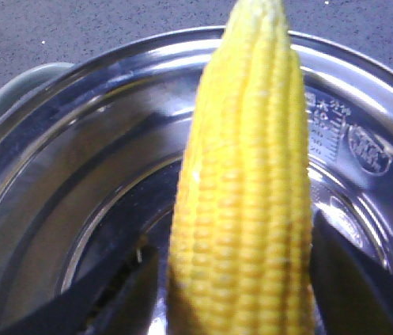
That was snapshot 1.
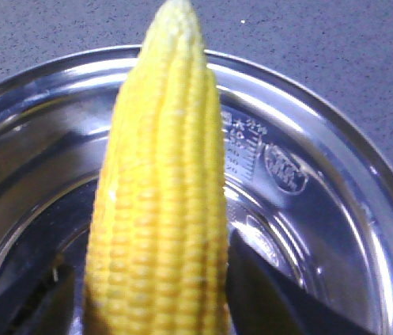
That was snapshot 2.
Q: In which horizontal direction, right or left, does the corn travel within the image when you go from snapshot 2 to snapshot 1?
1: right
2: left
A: 1: right
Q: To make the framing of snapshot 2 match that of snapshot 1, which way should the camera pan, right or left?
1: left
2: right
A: 1: left
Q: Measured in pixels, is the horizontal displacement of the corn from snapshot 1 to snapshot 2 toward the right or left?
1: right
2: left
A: 2: left
